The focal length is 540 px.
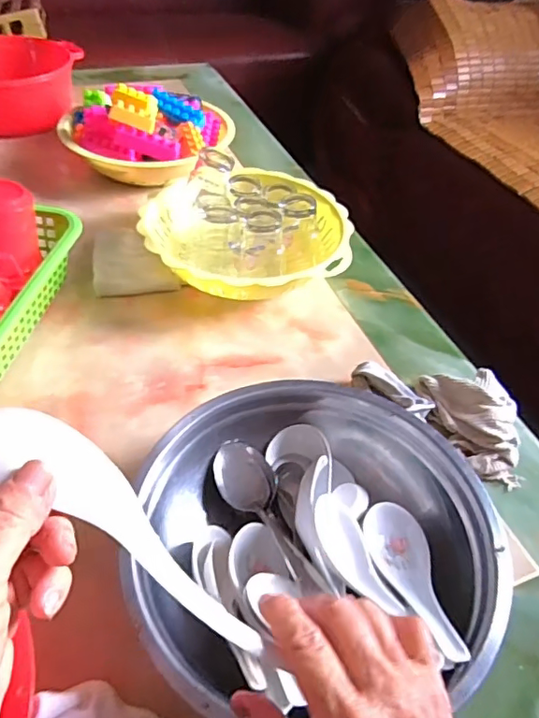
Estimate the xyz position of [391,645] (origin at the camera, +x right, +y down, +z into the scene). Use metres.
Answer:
(0.060, 0.140, 0.266)

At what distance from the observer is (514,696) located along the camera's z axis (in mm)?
374

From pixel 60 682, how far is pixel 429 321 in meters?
0.506

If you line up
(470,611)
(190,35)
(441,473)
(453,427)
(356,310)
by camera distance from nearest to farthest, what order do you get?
(470,611) → (441,473) → (453,427) → (356,310) → (190,35)

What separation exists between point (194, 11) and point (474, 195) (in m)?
1.028

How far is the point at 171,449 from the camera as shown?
1.367 ft

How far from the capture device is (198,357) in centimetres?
57.7

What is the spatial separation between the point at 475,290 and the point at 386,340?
2.047 ft

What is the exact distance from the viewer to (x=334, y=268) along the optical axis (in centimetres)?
60.0

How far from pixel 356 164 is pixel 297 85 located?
0.356 meters

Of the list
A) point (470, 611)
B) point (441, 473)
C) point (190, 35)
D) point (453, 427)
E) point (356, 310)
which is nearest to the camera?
point (470, 611)

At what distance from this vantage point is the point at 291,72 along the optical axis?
4.950ft

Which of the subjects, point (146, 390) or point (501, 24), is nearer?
point (146, 390)

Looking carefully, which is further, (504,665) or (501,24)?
(501,24)

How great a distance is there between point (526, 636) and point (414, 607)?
4.11 inches

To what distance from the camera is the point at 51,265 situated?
0.539m

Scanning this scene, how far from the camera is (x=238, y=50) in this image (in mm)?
1587

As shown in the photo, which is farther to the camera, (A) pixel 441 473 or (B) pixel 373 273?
(B) pixel 373 273

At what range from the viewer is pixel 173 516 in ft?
1.345

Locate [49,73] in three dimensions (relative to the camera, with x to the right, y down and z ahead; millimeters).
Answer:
(-358, -464, 884)

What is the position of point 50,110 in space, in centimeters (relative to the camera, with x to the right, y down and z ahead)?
(-36.9, -41.8, 91.5)

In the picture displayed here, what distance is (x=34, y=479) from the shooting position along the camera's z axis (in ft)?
0.727

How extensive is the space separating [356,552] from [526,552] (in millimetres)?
154
